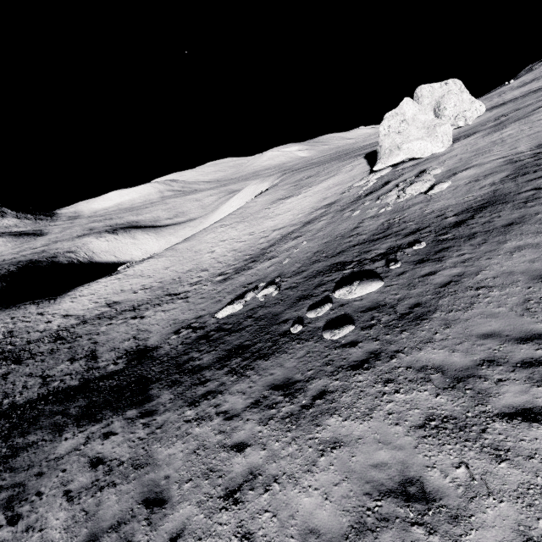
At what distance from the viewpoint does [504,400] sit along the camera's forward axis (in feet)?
16.2

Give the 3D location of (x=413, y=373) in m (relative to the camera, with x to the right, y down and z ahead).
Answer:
(3.31, 2.37, 6.28)

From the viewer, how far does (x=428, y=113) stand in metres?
28.1

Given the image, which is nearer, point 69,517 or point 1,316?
point 69,517

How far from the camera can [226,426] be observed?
7.77m

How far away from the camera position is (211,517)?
5.64 meters

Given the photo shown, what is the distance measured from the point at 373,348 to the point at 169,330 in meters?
16.2

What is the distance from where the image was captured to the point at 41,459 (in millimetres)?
11109

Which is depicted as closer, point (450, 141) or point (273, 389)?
point (273, 389)

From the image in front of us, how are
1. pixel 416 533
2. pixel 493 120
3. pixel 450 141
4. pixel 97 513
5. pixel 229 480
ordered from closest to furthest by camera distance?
pixel 416 533
pixel 229 480
pixel 97 513
pixel 450 141
pixel 493 120

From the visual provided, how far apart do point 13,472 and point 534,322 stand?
18.5 meters

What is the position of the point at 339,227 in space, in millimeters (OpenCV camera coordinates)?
(5538, -3543, 22016)

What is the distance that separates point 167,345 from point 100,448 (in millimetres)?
7335

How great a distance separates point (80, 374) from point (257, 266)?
1555 centimetres

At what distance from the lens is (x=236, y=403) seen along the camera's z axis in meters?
8.43

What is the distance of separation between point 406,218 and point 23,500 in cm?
2072

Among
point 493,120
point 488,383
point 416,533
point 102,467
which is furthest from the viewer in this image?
point 493,120

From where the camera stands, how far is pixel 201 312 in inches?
807

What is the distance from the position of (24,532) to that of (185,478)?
562 cm

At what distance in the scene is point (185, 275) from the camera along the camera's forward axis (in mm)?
35219

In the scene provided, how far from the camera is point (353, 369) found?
7266mm

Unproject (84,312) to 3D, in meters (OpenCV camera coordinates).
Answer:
(-23.60, 5.19, 34.25)

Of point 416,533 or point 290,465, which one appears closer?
point 416,533
